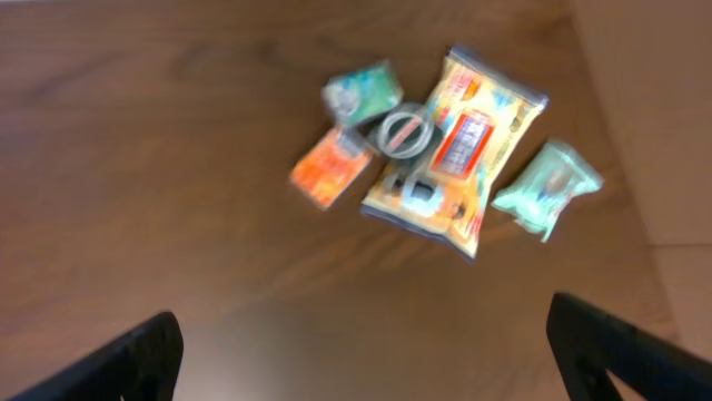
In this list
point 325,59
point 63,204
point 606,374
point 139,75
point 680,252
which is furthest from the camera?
point 680,252

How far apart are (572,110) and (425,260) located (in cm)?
30.7

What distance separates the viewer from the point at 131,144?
0.367 m

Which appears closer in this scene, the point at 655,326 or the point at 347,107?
the point at 347,107

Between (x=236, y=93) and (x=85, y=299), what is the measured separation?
25.3cm

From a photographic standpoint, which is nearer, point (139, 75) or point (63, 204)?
point (63, 204)

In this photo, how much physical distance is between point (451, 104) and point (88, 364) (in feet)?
1.373

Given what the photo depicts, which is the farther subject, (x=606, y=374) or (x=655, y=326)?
(x=655, y=326)

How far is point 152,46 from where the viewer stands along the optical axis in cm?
38.7

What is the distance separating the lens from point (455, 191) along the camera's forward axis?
1.269 ft

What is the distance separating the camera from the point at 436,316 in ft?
1.343

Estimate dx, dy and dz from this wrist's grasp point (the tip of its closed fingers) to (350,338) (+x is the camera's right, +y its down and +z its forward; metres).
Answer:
(-0.002, 0.113, 0.290)

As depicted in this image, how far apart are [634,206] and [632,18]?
25.0 cm

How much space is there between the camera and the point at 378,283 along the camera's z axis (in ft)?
1.314

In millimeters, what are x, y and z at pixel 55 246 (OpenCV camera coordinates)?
(-281, 45, 337)

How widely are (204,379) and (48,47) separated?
0.368m

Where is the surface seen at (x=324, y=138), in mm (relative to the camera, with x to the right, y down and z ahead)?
(-31, -65, 388)

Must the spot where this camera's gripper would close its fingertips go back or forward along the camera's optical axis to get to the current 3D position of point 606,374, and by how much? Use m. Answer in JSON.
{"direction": "back", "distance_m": 0.027}

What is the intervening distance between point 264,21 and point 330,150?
0.590ft

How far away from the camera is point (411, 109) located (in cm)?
40.9

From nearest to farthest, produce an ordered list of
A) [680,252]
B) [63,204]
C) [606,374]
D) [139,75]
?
[606,374]
[63,204]
[139,75]
[680,252]

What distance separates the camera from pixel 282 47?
42.1cm

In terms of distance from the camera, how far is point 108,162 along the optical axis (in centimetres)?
35.9

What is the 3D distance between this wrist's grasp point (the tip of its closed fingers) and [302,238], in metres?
0.300

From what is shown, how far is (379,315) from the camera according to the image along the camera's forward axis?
0.395 m

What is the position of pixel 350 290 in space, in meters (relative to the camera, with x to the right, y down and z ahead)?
(-0.002, 0.099, 0.393)

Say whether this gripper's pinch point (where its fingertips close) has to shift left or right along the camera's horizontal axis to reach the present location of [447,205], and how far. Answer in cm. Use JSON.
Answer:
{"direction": "right", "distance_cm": 10.2}
